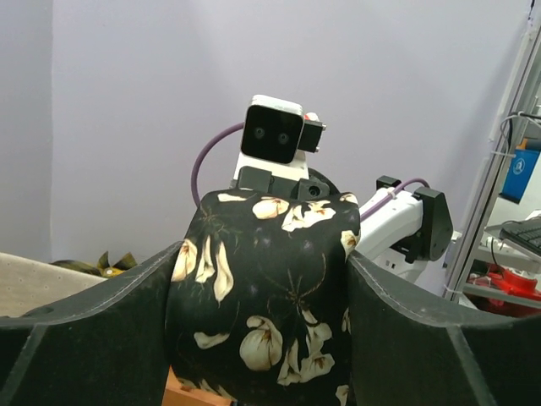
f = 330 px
**Question:** Estimate how far from the lens the coiled black flower-dotted fabric necktie is. Tell me briefly.
**Answer:** 11.3 centimetres or so.

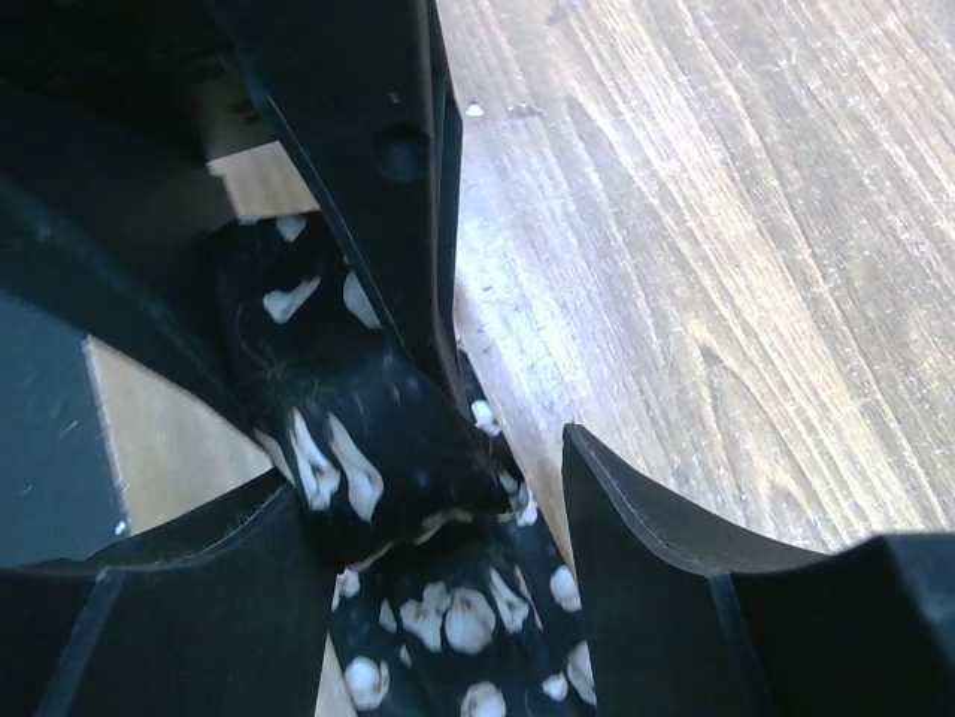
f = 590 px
**Question:** Estimate how far from the lens the coiled black flower-dotted fabric necktie is. Tell me briefly.
**Answer:** 15.4 centimetres or so.

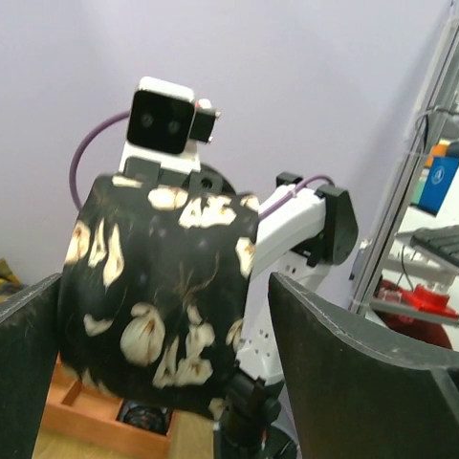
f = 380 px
**Question:** Estimate how far from the lens the coiled black flower-dotted fabric necktie is. Tell me briefly.
**Answer:** 12.2 centimetres or so.

